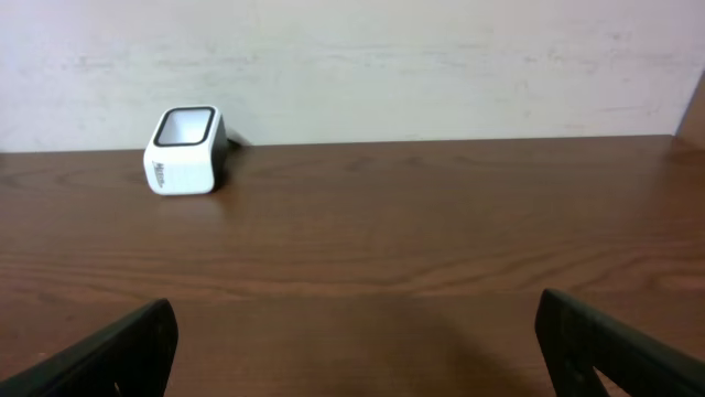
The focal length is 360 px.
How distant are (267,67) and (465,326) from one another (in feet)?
1.502

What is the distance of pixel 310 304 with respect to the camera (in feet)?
1.024

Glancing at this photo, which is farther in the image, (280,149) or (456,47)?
(280,149)

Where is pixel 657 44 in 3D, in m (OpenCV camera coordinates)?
(0.465, -0.230, 0.535)

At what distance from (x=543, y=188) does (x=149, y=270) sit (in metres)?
0.479

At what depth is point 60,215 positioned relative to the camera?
44.9 cm

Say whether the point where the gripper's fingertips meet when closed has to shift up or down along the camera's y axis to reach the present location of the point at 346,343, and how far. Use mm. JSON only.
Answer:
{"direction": "down", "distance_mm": 79}

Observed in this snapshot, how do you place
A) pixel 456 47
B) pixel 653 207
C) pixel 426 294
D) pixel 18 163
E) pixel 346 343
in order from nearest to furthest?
pixel 346 343
pixel 426 294
pixel 653 207
pixel 456 47
pixel 18 163

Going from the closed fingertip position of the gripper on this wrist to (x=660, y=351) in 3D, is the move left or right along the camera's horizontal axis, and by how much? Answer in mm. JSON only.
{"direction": "right", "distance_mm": 54}

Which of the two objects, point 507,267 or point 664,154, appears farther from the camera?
point 664,154

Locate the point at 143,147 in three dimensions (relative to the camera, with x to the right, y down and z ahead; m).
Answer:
(-0.358, -0.087, 0.618)

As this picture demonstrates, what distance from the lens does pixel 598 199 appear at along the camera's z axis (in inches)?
17.38

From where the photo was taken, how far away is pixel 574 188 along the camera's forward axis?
467 mm

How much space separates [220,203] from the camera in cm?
45.9

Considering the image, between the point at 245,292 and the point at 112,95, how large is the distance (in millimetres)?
452

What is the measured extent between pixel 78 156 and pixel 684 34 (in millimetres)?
981

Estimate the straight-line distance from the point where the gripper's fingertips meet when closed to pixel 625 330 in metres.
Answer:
0.060

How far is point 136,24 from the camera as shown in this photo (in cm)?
51.9

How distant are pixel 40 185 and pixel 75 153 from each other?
0.387ft

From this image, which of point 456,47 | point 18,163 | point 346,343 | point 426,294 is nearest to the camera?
point 346,343

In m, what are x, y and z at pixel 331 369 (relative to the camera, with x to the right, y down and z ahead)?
(-0.013, 0.126, 0.259)

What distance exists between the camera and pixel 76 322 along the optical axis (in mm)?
303

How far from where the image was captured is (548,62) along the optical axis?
0.547 meters

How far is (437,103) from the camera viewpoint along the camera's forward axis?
22.81 inches

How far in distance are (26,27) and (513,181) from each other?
734 millimetres

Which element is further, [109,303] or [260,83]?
[260,83]

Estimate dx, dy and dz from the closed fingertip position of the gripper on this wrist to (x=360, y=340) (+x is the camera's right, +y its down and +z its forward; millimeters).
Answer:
(9, 77, 185)
